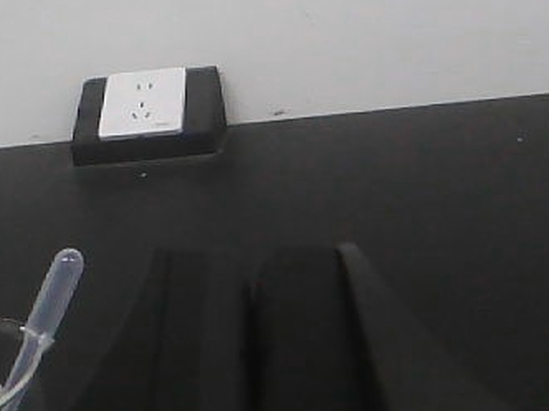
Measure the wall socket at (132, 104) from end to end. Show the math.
Physical size ≈ 8.4 cm
Edges: (103, 107), (184, 99)
Size in pixels = √((184 - 103)² + (107 - 99)²) = 81 px
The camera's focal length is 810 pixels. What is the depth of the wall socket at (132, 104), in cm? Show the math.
Distance from the camera = focal length · physical size / size in pixels = 810 · 8.4 / 81 = 84.0 cm
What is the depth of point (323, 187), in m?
0.685
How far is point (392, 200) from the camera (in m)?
0.643
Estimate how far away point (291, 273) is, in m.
0.108
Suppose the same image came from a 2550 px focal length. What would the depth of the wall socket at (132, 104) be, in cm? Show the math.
Distance from the camera = focal length · physical size / size in pixels = 2550 · 8.4 / 81 = 264.4 cm
